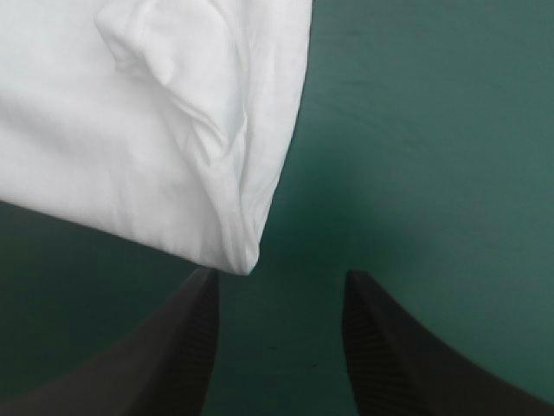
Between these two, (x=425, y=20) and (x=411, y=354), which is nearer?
(x=411, y=354)

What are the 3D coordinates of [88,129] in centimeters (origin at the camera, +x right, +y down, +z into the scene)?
(-7.9, -2.5, 18.1)

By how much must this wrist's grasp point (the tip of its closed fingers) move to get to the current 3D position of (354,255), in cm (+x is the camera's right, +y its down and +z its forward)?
(3.2, -0.4, 5.7)

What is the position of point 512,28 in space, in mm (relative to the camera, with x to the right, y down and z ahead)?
(94, -63, 171)

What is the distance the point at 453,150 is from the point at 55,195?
0.17m

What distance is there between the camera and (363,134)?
17.8 centimetres

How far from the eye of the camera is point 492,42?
0.565ft

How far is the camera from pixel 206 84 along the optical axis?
0.491 ft

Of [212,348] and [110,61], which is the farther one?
[110,61]

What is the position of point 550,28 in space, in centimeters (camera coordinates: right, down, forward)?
(10.8, -6.3, 17.0)

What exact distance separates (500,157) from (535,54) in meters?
0.04

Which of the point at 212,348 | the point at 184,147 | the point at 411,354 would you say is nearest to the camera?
the point at 411,354

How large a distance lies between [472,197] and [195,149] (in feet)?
0.37

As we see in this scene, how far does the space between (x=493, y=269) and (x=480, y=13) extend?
103mm

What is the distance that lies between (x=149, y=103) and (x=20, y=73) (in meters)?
0.06

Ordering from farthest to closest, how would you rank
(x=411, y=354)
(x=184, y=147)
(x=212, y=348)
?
1. (x=184, y=147)
2. (x=212, y=348)
3. (x=411, y=354)

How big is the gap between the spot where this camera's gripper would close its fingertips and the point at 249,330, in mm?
71

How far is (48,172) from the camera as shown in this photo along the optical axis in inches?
7.32

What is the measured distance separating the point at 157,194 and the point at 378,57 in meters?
0.11

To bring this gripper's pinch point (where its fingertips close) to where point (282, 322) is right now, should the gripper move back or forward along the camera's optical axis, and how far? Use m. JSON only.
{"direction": "forward", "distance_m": 0.062}

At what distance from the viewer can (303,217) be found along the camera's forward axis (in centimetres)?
18.1

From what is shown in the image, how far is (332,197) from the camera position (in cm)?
18.0

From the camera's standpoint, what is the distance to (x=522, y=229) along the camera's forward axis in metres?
0.17

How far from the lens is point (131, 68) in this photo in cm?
16.7

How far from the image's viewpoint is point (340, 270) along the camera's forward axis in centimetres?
18.1

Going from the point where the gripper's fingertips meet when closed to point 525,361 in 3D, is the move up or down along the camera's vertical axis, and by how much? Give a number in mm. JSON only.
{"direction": "down", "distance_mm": 38}
